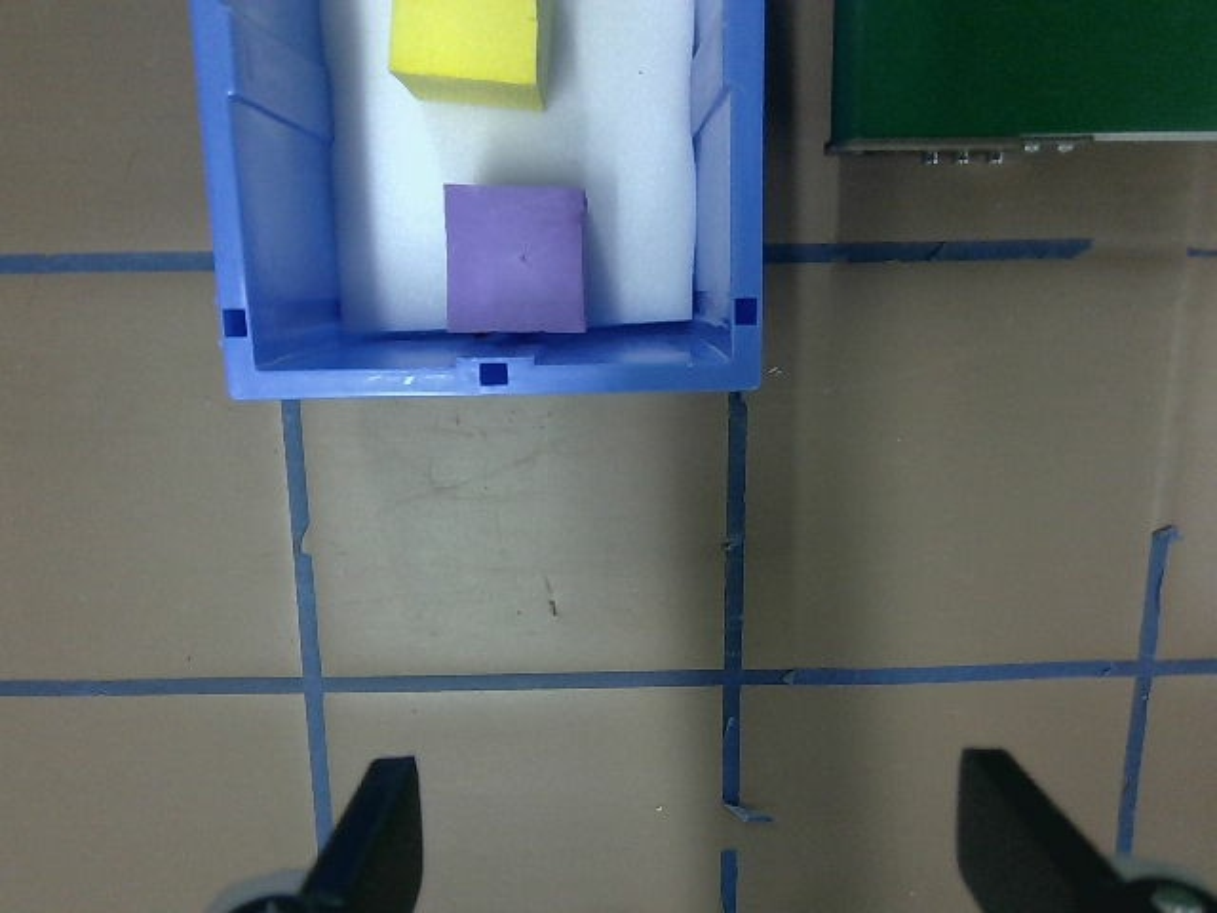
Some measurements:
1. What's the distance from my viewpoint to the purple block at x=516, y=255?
0.391 m
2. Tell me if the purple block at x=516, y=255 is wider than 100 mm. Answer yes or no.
no
